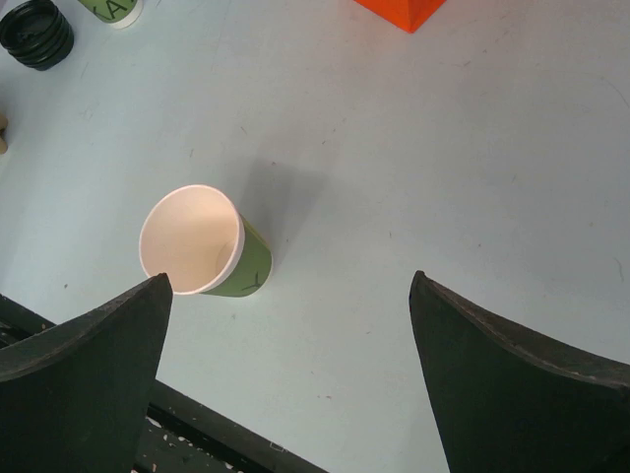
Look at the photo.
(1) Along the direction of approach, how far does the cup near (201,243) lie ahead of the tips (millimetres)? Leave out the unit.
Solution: 168
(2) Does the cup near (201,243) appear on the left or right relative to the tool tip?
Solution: left
